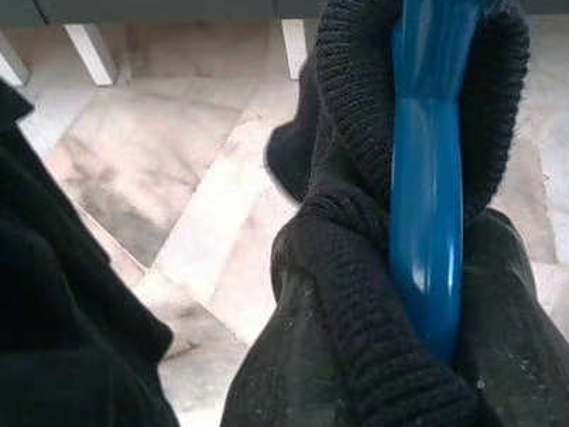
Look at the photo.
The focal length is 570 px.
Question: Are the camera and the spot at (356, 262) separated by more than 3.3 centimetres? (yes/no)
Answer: yes

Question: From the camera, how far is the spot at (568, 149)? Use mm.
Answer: roughly 929 millimetres

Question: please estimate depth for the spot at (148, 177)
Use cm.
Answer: roughly 102.5 centimetres

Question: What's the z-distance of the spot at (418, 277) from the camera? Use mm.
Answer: roughly 67 millimetres

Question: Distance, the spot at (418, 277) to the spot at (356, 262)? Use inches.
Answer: roughly 0.3 inches

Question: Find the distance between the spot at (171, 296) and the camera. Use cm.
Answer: roughly 88.6 centimetres

